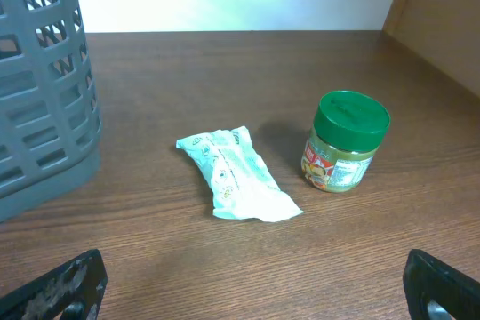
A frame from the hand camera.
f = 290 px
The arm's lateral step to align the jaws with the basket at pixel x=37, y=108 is 6 in left.
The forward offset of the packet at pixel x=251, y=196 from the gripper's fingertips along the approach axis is 6 in.
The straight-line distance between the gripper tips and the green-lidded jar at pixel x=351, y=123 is 7 in.
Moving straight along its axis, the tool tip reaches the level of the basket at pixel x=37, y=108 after 5 in.
